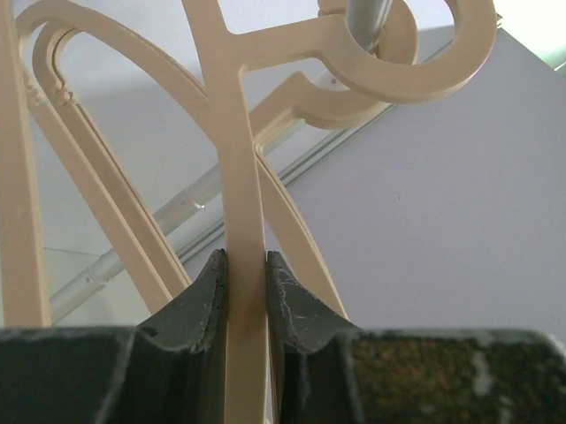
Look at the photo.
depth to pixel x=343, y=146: 0.874m
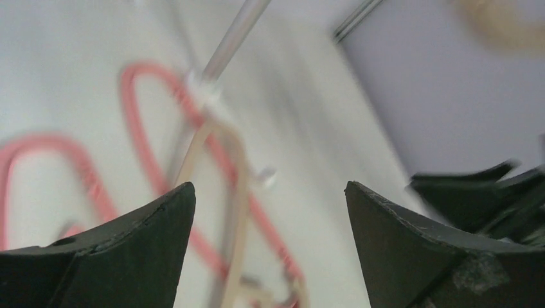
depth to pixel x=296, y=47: 0.690m
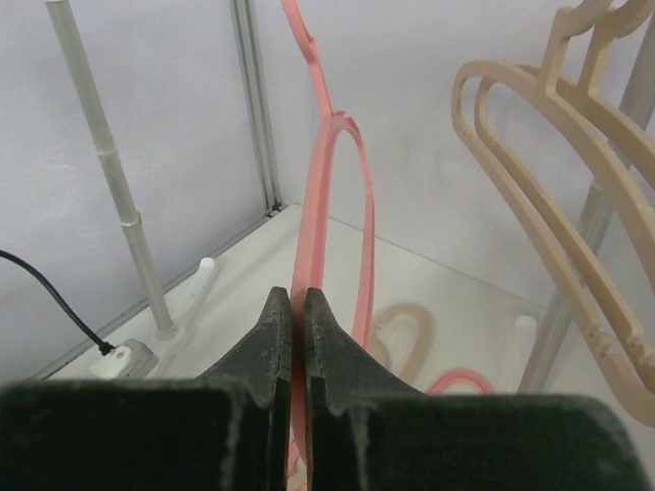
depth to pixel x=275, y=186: 1.034m
